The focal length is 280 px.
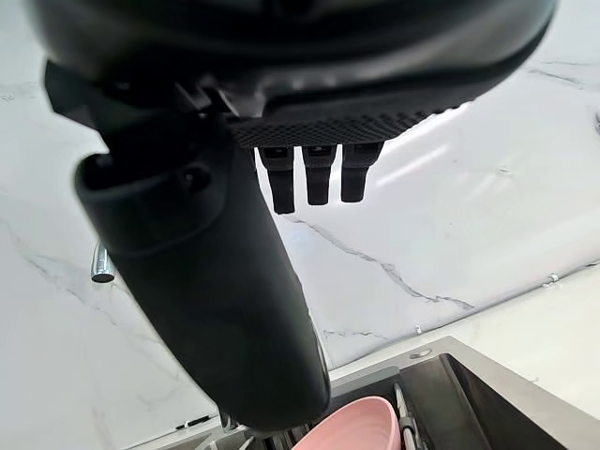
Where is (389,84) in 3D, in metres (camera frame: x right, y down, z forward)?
(0.014, -0.025, 0.048)

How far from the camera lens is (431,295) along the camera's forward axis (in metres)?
0.485

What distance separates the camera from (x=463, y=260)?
0.485 meters

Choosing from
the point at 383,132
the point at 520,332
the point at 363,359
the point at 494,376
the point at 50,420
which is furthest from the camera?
the point at 50,420

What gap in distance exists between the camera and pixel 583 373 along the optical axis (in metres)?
0.209

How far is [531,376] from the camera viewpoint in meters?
0.239

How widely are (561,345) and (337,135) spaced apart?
32.6 cm

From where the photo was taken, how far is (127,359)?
609 millimetres

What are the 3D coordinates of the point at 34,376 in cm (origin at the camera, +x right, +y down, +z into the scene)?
(-64.5, 34.4, 65.6)

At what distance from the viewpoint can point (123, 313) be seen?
63.2 cm

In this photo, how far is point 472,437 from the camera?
297 mm

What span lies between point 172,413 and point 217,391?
642 millimetres

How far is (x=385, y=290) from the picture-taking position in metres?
0.505

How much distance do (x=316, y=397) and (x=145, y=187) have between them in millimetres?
72

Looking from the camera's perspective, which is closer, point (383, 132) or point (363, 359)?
point (383, 132)

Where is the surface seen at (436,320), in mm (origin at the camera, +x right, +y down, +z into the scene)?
(221, 150, 476)

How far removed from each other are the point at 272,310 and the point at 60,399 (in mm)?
870

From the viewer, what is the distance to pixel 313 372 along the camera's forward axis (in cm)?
7.9

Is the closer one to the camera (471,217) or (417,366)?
(417,366)

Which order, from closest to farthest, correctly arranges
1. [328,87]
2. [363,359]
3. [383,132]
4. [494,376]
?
[328,87]
[383,132]
[494,376]
[363,359]

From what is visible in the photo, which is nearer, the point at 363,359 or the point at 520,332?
the point at 520,332

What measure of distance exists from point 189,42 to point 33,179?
0.902 meters

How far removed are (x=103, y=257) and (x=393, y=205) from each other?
453 mm
